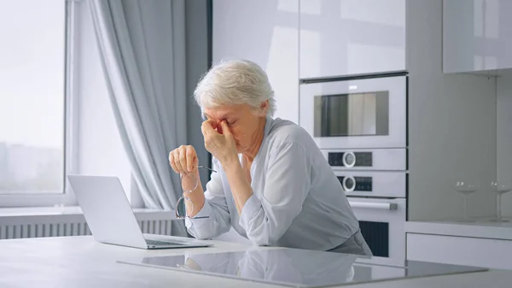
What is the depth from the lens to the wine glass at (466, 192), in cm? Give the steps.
Edges: (470, 182), (464, 221)
Physical size parallel to the image plane ≈ 17.2 cm
Size in pixels = √((470 − 464)² + (221 − 182)²) = 39 px
Focal length ≈ 760 px
Distance from the camera = focal length × physical size / size in pixels = 760 × 17.2 / 39 = 335.2 cm
